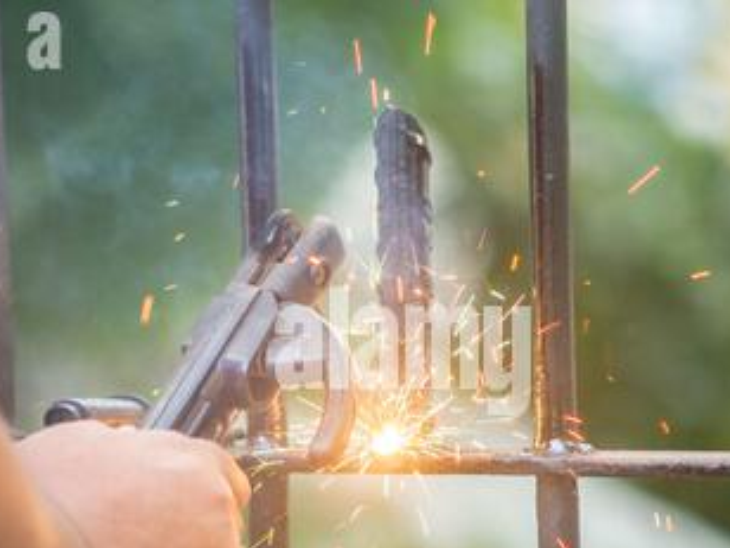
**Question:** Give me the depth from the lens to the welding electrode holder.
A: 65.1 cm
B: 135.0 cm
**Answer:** A

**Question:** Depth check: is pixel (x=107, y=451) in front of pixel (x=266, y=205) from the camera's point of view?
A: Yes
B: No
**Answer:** A

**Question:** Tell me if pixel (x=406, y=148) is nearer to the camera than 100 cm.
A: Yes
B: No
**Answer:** A

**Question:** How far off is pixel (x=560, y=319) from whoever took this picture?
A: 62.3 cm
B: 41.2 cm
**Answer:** A

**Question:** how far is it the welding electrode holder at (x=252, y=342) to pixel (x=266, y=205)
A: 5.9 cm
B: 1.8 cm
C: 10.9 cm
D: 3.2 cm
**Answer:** A

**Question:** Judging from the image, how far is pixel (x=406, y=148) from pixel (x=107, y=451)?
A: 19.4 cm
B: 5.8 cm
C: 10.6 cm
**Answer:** A

